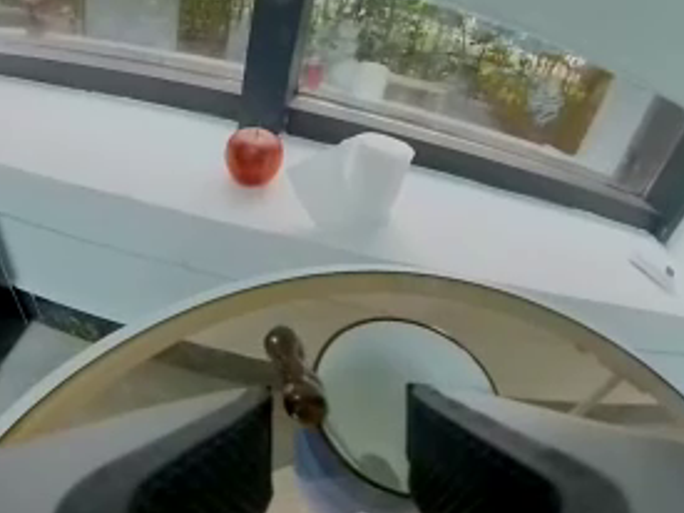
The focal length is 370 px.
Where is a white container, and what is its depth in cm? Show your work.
Location: (371, 178)
Endpoints: (376, 133), (376, 222)
Span in the image = 222 - 133 = 89 px
True span ~ 12.1 cm
Depth = focal length * true span / span in the image = 370 * 12.1 / 89 = 50.3 cm
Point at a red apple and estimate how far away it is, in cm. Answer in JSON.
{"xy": [254, 158], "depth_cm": 48.4}
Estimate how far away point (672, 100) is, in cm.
50.3
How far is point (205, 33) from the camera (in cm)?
71.9
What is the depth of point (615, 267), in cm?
57.6
